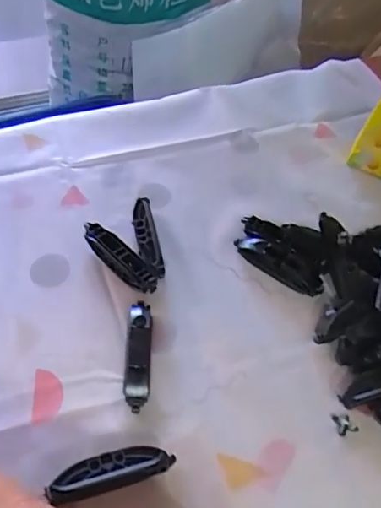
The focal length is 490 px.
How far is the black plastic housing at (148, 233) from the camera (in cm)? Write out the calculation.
Edges: (140, 197), (159, 278)
Physical size ≈ 7.3 cm
Size in the image = √((159 − 140)² + (278 − 197)²) = 83 px
Distance from the camera = focal length × physical size / size in the image = 490 × 7.3 / 83 = 43.1 cm
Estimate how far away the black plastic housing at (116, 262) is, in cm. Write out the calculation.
Edges: (84, 226), (155, 289)
Physical size ≈ 8.0 cm
Size in the image = √((155 − 84)² + (289 − 226)²) = 95 px
Distance from the camera = focal length × physical size / size in the image = 490 × 8.0 / 95 = 41.3 cm
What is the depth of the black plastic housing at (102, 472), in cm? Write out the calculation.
Edges: (45, 495), (173, 455)
Physical size ≈ 8.6 cm
Size in the image = √((173 − 45)² + (495 − 455)²) = 134 px
Distance from the camera = focal length × physical size / size in the image = 490 × 8.6 / 134 = 31.4 cm
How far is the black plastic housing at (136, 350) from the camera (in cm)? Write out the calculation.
Edges: (140, 301), (136, 413)
Physical size ≈ 8.2 cm
Size in the image = √((140 − 136)² + (413 − 301)²) = 112 px
Distance from the camera = focal length × physical size / size in the image = 490 × 8.2 / 112 = 35.9 cm
